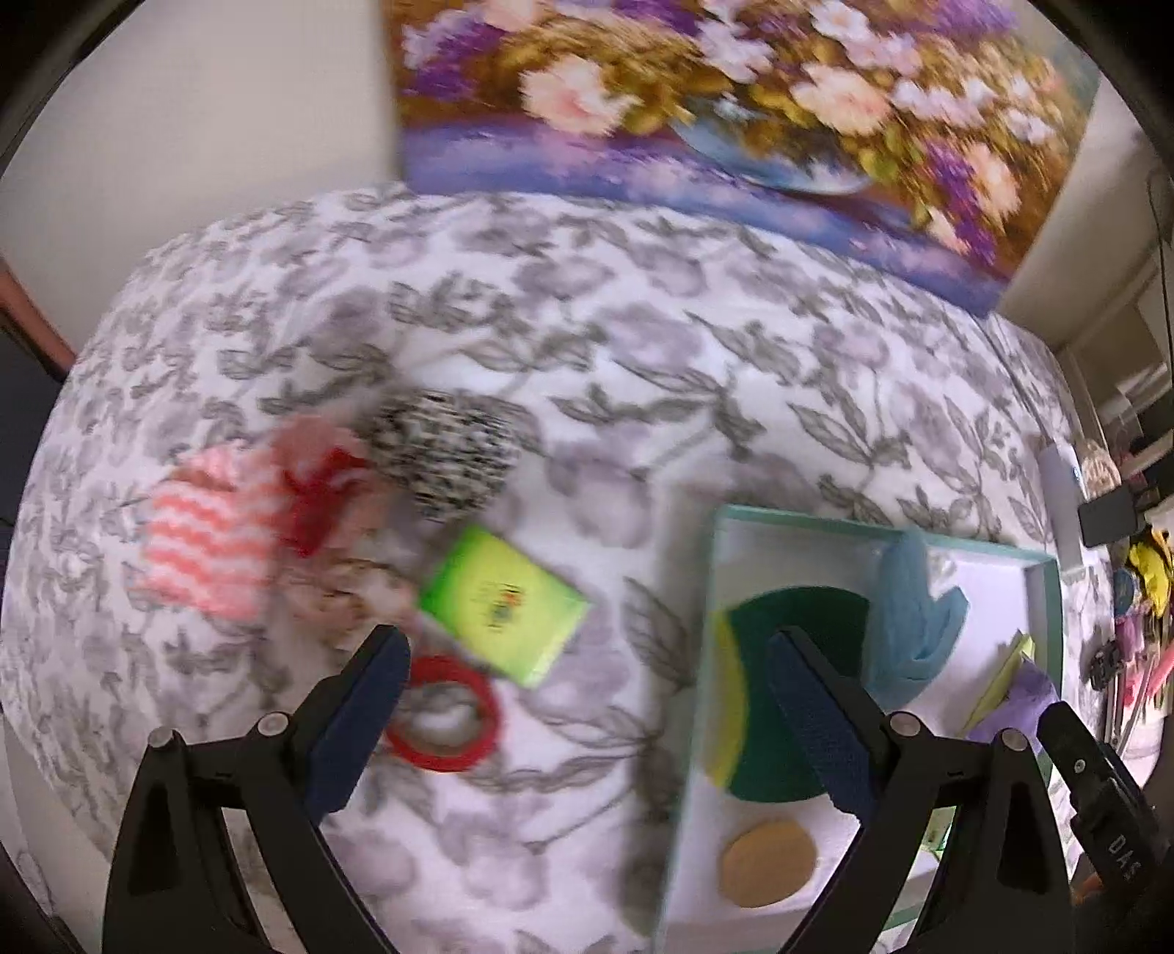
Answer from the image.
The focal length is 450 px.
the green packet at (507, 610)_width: 2.4 in
